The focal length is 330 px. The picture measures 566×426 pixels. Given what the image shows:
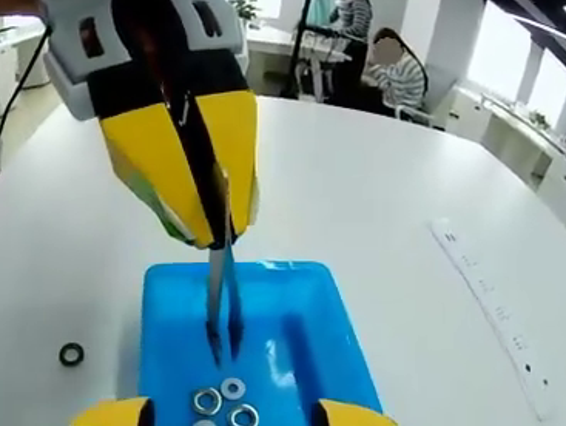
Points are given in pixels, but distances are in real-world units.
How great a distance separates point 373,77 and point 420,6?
2.340 metres

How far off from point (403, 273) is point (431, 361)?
103mm

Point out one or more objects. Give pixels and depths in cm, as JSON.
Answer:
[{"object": "tweezers", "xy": [215, 294], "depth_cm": 10.9}, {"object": "container", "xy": [281, 327], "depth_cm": 23.1}]

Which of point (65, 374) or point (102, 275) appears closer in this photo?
point (65, 374)

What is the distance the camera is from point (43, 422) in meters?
0.128

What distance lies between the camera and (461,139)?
0.903 m

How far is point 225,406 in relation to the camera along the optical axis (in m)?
0.173

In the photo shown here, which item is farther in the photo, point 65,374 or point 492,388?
point 492,388

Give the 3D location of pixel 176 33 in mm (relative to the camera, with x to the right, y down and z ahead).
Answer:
(-37, -70, 107)

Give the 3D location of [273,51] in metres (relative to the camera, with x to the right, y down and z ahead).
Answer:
(-0.029, -1.057, 1.951)

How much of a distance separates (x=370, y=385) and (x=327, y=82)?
240.6 centimetres

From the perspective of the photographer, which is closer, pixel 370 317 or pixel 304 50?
pixel 370 317

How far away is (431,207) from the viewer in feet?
1.497

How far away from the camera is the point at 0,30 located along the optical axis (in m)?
2.340

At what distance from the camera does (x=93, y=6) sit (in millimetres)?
96

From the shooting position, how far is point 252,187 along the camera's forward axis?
100 mm

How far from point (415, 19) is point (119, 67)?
4515 mm

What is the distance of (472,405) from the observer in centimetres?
20.5
